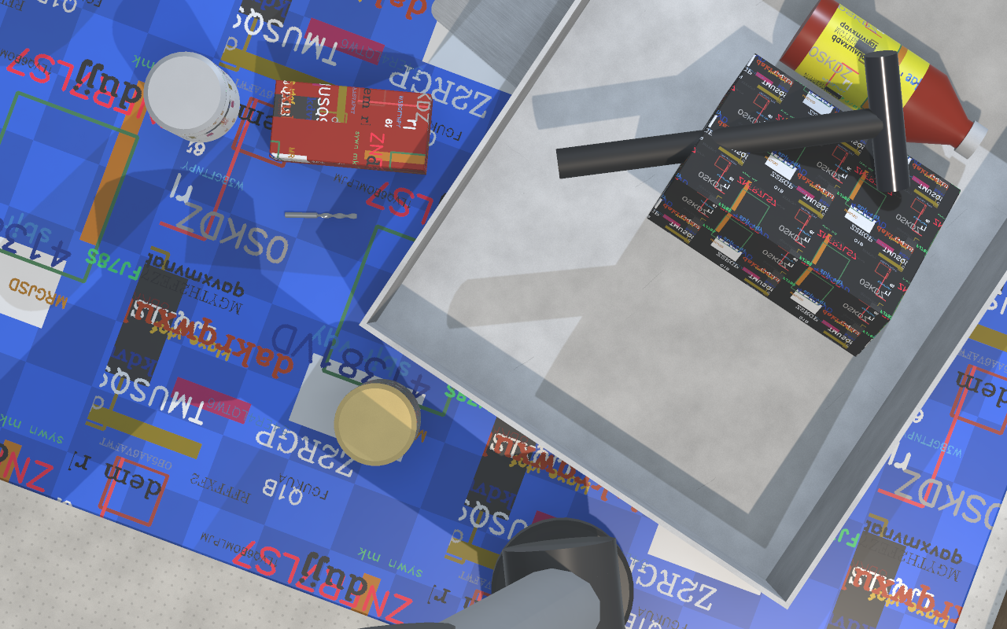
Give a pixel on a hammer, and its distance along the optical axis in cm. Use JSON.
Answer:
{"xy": [775, 135], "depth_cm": 220.0}

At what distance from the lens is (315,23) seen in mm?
2315

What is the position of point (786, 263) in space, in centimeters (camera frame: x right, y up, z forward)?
(22.4, 4.1, 218.3)

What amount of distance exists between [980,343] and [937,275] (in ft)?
0.224

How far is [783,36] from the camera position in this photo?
2.312m

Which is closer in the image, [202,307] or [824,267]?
[824,267]

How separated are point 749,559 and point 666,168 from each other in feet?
1.099

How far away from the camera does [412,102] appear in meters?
2.241

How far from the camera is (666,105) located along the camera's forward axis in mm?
2312

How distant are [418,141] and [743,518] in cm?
41.9

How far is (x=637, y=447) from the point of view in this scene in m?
2.314

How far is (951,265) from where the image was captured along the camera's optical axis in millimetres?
2313

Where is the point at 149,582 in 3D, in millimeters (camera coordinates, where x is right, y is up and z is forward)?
(-391, -296, 3047)

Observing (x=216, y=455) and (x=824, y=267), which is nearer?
(x=824, y=267)

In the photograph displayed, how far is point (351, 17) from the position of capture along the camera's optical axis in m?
2.315

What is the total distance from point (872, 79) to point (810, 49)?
0.255 ft

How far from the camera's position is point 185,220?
2316 mm
